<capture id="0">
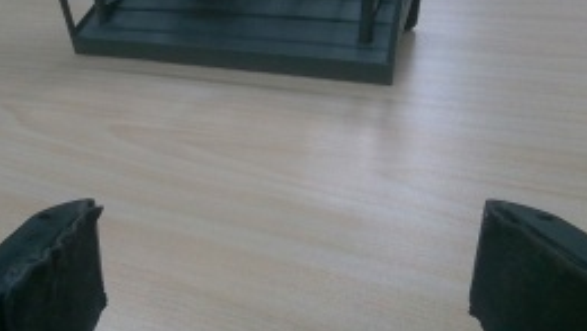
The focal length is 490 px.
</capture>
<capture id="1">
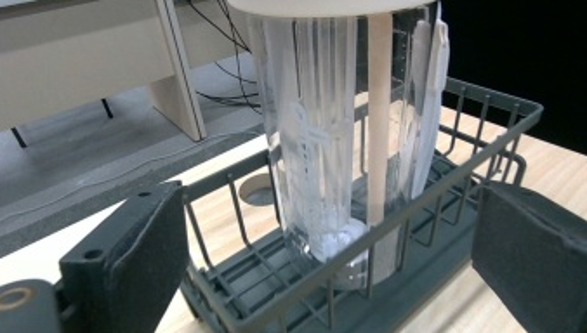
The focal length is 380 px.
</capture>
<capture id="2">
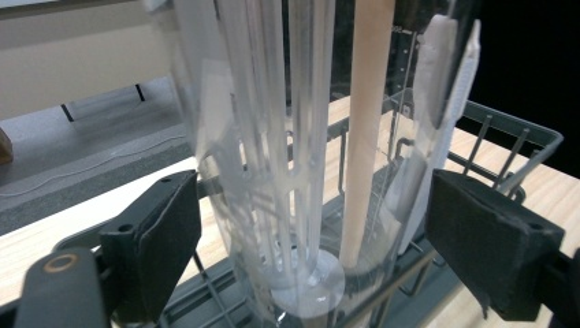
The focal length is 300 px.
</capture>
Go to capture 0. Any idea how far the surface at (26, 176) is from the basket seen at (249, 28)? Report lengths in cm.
distance from the surface at (26, 176) to the basket seen at (249, 28) is roughly 16.7 centimetres

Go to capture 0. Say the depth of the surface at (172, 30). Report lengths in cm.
From where the picture was taken, the surface at (172, 30) is about 32.8 centimetres away.

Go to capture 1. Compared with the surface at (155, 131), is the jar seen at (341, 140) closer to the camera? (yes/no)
Yes

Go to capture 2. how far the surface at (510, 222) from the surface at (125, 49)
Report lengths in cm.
From the surface at (510, 222) to the surface at (125, 49) it is 150.3 centimetres.

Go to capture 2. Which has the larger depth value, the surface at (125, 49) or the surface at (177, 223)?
Out of the surface at (125, 49) and the surface at (177, 223), the one further from the camera is the surface at (125, 49).

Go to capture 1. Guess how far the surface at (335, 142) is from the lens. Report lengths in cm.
The range from the camera to the surface at (335, 142) is 15.3 centimetres.

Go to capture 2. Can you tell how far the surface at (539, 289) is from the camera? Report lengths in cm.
The camera is separated from the surface at (539, 289) by 6.4 centimetres.

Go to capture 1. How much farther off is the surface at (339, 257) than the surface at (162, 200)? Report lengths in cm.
From the viewpoint, the surface at (339, 257) is farther than the surface at (162, 200) by approximately 7.2 centimetres.

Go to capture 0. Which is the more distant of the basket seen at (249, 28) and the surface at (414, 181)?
Of the basket seen at (249, 28) and the surface at (414, 181), the one sitting further away is the basket seen at (249, 28).

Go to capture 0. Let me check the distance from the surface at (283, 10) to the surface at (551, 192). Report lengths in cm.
The distance separating the surface at (283, 10) and the surface at (551, 192) is roughly 19.5 centimetres.

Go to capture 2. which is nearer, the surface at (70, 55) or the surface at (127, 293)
Comparing the surface at (70, 55) with the surface at (127, 293), the nearer to the camera is the surface at (127, 293).

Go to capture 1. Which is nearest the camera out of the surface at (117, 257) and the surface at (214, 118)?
Out of the surface at (117, 257) and the surface at (214, 118), closest to the camera is the surface at (117, 257).

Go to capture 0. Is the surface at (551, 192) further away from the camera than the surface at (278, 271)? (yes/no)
Yes

